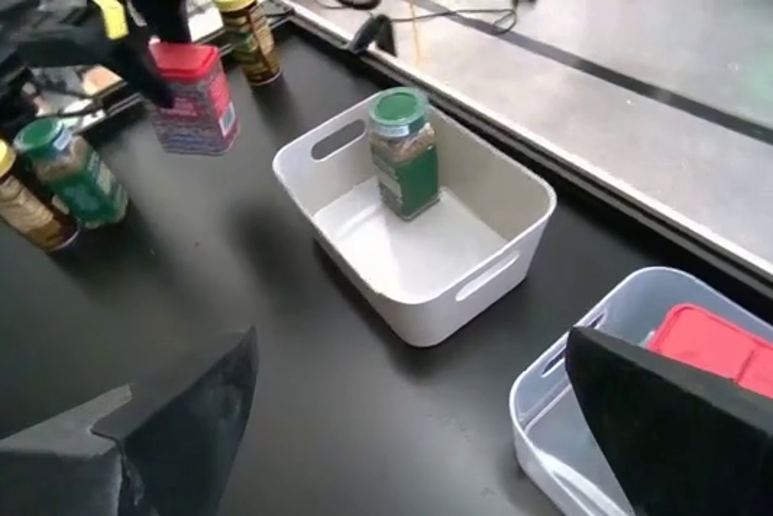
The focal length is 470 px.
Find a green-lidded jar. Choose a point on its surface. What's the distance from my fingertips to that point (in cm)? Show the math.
Where the fingertips would meet: at (418, 345), depth ≈ 10.9 cm
Green-lidded jar: at (401, 135), depth ≈ 35.1 cm
Forward = object depth - fingertip depth = 35.1 - 10.9 = 24.2 cm
Right of the fingertips ≈ 1.1 cm
Down from the fingertips ≈ -11.5 cm
Total distance = √(forward² + right² + down²) = √(24.2² + 1.1² + (-11.5)²) = 26.8 cm
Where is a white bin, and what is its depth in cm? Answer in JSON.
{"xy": [430, 267], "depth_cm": 39.3}
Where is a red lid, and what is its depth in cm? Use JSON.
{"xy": [186, 60], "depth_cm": 37.9}
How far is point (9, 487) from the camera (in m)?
0.044
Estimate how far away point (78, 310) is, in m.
0.435
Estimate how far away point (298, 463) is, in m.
0.322
